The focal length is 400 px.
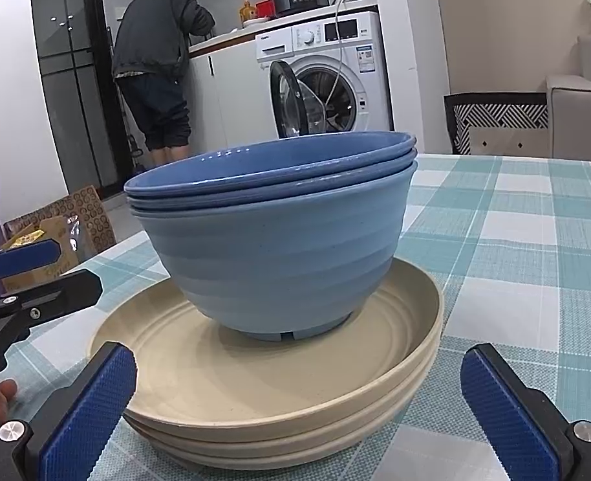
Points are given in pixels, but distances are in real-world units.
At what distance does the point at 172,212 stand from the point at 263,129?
1.968 meters

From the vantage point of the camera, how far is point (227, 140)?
223.5cm

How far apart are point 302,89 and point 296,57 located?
0.885 ft

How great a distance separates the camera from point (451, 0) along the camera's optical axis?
1623mm

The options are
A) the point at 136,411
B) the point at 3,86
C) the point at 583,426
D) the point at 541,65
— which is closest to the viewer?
the point at 583,426

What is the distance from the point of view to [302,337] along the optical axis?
0.711 feet

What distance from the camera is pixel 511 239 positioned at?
12.99 inches

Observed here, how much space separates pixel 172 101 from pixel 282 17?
2.523 ft

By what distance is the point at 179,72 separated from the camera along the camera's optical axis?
203.8 centimetres

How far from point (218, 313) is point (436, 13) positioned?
196.0 centimetres

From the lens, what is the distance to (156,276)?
38.0 cm

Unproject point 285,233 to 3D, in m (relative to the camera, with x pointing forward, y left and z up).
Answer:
(0.161, 0.004, 0.003)

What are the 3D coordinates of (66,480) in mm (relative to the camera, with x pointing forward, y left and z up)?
(64, 50, -52)

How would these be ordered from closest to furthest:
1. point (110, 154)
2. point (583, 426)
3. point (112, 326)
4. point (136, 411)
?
point (583, 426)
point (136, 411)
point (112, 326)
point (110, 154)

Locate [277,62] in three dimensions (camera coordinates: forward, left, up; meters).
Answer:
(1.469, 0.072, 0.706)

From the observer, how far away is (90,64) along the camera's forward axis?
2.206 metres

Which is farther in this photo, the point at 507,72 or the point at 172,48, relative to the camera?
the point at 172,48

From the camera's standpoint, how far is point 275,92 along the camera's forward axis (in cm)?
173.0

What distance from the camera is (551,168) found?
49.4 centimetres

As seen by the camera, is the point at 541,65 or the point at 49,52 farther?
the point at 49,52

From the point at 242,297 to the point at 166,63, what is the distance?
213.3 cm

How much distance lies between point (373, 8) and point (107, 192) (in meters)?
2.061

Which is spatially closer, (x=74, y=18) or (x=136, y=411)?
(x=136, y=411)
